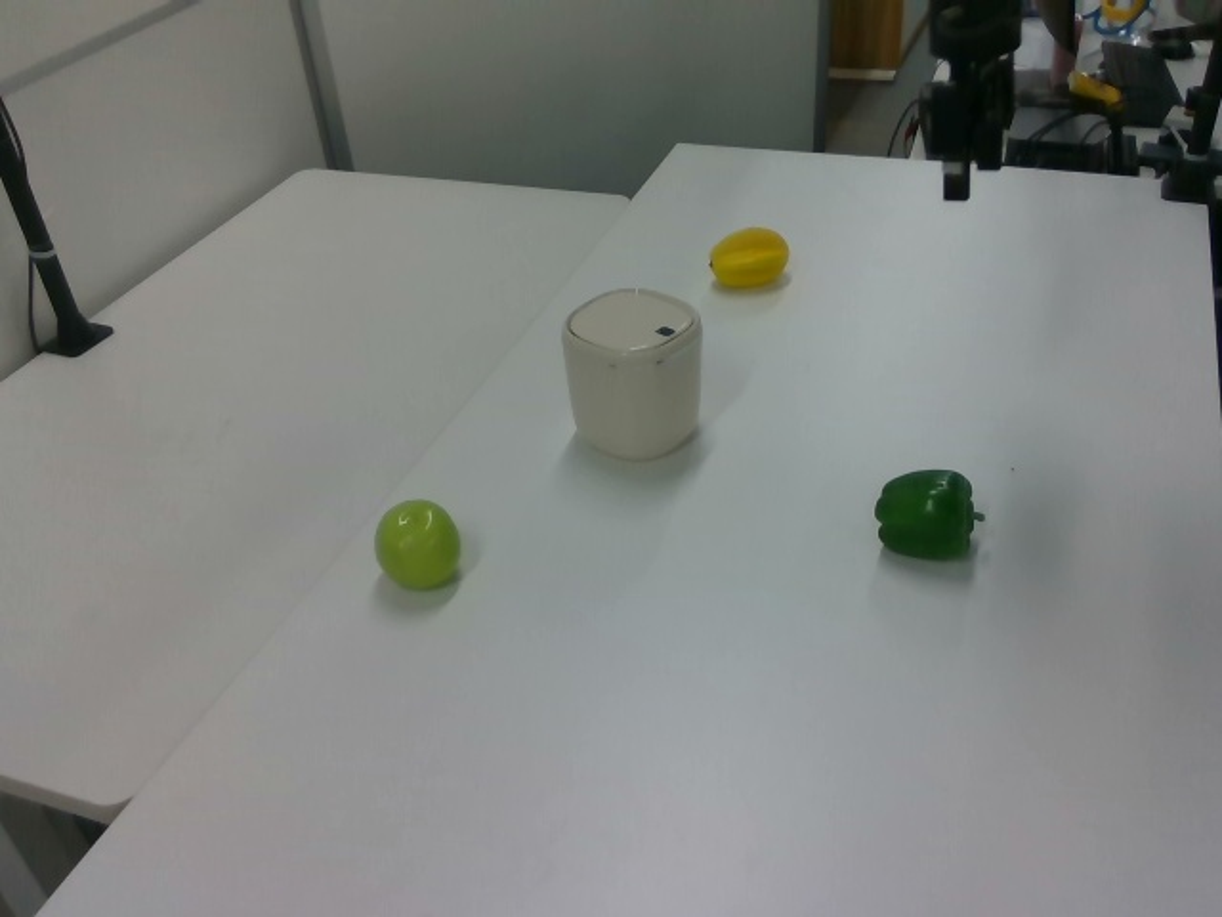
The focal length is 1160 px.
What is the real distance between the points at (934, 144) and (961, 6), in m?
0.111
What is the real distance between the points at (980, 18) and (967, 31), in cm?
1.4
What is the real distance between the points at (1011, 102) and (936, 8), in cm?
13.9
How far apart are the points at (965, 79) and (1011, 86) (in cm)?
10.0
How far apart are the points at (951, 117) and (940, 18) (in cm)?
8.4
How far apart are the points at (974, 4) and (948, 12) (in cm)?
2.2
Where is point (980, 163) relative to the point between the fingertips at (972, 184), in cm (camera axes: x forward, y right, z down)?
3.0, 1.6, -2.6
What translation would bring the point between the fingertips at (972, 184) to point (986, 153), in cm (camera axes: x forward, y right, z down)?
2.2, 1.9, -3.3
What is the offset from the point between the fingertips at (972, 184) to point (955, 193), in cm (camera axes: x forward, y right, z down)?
-4.3, -2.8, 1.8
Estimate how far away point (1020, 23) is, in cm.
95.6
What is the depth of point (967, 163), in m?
0.988
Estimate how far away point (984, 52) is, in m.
0.952
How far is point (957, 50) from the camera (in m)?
0.958
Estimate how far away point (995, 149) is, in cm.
105.8
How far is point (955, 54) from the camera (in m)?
0.960
